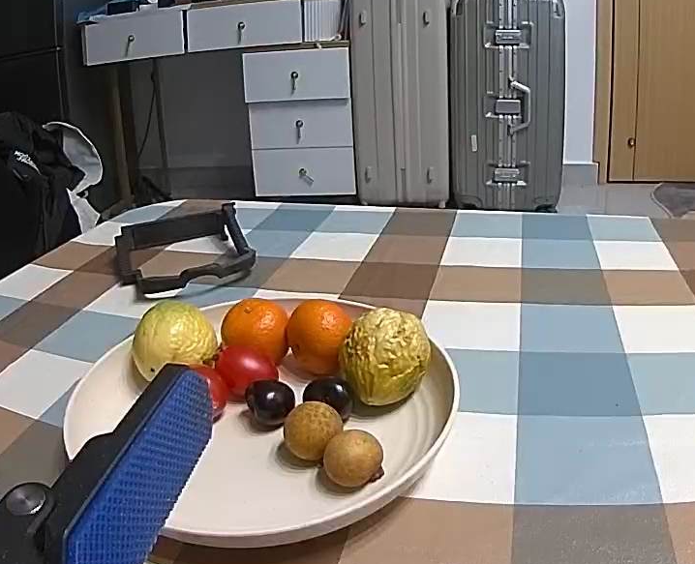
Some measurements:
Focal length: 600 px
The point at (527, 10) lies at roughly 5 feet from the camera.
distance from the point at (239, 86) to the point at (105, 26) is roughly 2 feet
Measured from the camera, the point at (233, 310) is 1 foot away.
From where the picture was taken, the point at (239, 86) is about 7 feet away.
